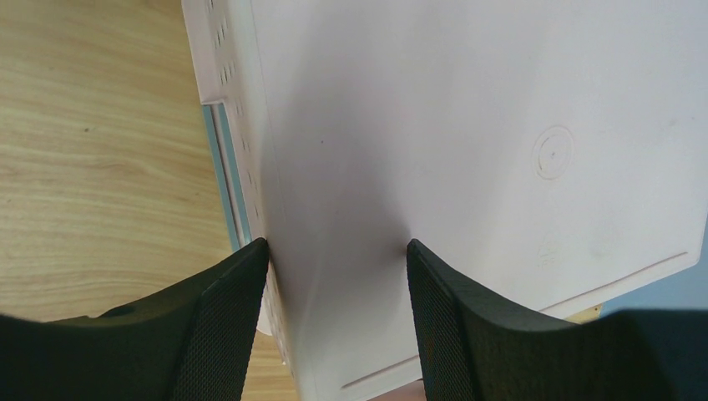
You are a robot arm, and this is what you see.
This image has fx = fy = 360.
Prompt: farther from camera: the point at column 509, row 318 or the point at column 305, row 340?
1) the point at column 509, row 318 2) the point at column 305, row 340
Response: 2

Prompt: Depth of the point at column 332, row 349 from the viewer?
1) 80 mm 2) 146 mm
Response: 2

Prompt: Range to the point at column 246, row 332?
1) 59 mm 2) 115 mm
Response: 2

